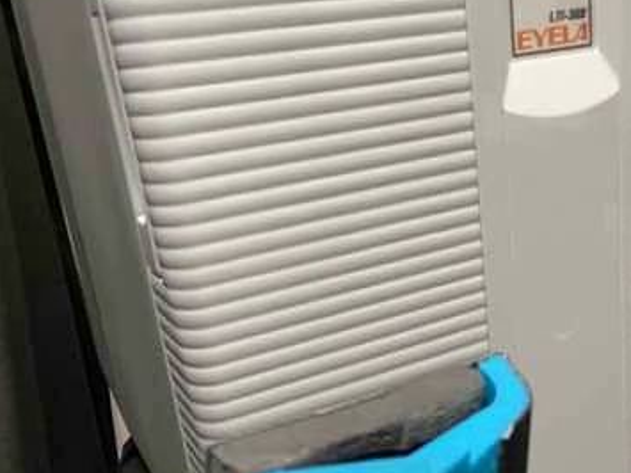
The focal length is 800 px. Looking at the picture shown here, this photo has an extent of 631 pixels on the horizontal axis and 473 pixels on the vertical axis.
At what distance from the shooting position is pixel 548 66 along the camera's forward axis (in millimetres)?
290

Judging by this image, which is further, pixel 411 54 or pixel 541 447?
pixel 541 447

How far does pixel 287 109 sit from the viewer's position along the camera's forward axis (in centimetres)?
26.1

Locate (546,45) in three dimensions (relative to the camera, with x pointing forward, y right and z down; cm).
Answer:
(29.1, 8.4, -7.0)

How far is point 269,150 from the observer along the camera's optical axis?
262 millimetres

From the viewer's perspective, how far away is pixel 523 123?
29.1 centimetres

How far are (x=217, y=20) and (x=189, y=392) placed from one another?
0.12m

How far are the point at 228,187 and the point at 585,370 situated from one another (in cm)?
17.2

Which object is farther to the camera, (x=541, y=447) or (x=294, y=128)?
(x=541, y=447)

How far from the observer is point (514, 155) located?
0.958 feet

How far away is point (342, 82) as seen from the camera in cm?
26.5

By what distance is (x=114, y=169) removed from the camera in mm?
283

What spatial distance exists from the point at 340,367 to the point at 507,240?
79mm

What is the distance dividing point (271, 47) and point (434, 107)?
0.06m

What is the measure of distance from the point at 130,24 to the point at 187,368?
0.365 ft

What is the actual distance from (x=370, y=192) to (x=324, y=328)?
50mm

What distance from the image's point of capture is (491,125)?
28.6 centimetres

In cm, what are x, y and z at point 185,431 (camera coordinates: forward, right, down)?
(29.4, -4.7, 7.1)

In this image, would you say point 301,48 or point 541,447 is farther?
point 541,447

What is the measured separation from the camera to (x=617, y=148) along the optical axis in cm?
30.8

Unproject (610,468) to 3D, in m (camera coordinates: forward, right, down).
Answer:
(0.344, 0.132, 0.104)
